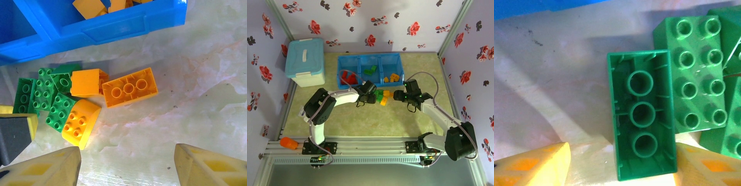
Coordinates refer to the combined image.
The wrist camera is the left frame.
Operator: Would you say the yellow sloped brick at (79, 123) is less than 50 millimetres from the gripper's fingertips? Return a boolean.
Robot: false
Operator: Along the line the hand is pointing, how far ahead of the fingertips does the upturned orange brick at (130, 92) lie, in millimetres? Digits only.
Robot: 97
